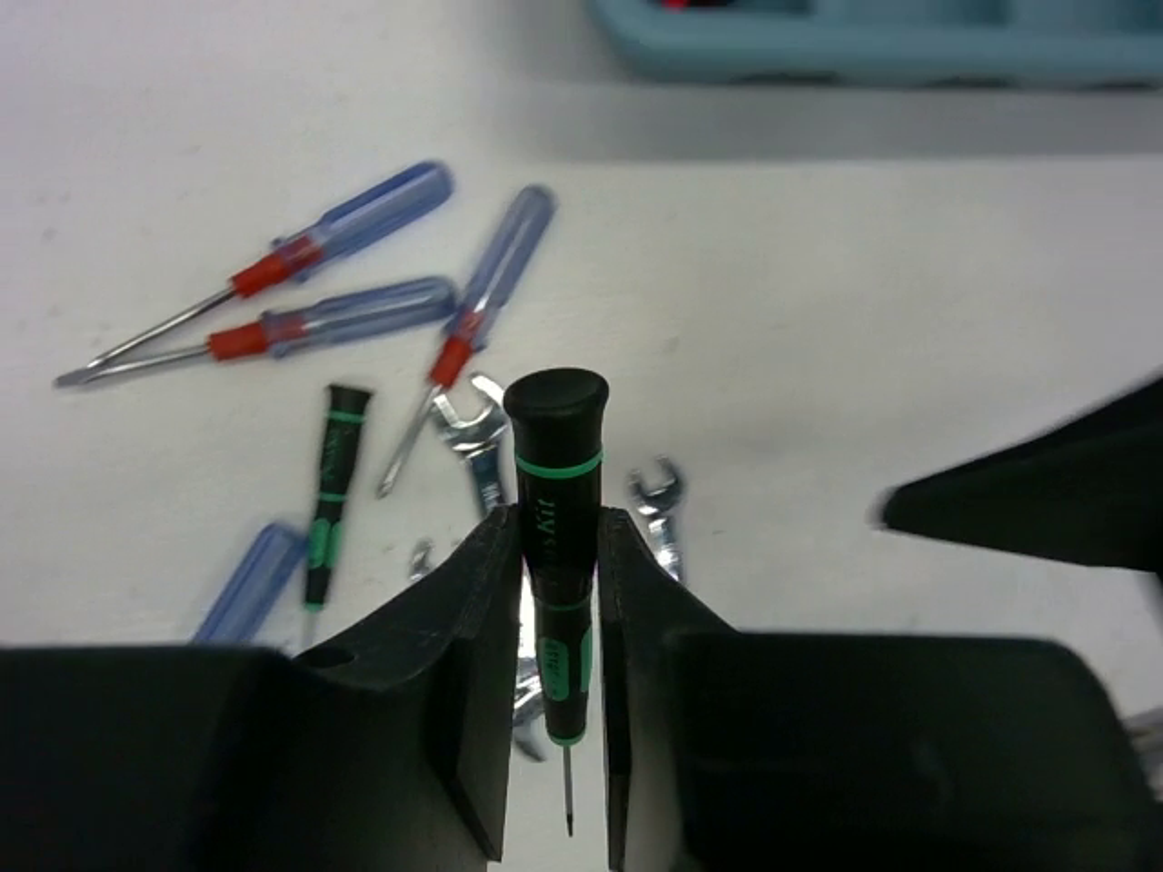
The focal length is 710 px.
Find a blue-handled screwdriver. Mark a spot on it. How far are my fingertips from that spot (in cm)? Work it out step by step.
Where the fingertips would meet: at (558, 524), depth ≈ 14.9 cm
Blue-handled screwdriver: at (413, 191), depth ≈ 30.8 cm
Forward = object depth − fingertip depth = 30.8 − 14.9 = 15.9 cm
Right of the fingertips ≈ -6.9 cm
Down from the fingertips ≈ -12.7 cm
Straight-line distance = √(forward² + right² + down²) = √(15.9² + (-6.9)² + (-12.7)²) = 21.5 cm
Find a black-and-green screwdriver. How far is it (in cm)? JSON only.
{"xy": [555, 407], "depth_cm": 11.7}
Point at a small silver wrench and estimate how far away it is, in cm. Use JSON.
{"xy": [656, 504], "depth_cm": 35.5}
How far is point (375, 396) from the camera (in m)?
0.315
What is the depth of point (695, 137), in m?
0.361
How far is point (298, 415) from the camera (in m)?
0.306
